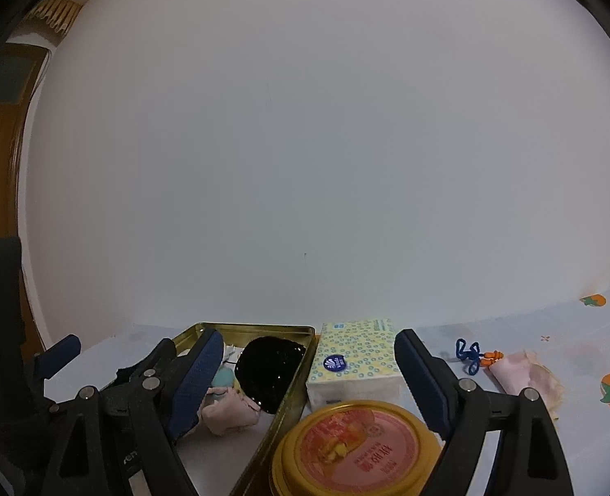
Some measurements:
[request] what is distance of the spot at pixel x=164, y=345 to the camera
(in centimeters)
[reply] around 12.7cm
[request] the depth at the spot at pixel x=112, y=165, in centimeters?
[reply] around 42.7cm
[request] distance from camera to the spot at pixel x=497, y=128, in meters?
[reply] around 0.276m
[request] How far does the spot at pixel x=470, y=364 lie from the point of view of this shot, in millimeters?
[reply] around 220mm
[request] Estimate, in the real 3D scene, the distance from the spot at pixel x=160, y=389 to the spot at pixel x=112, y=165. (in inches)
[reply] around 23.1in
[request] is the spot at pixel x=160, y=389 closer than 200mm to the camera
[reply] yes
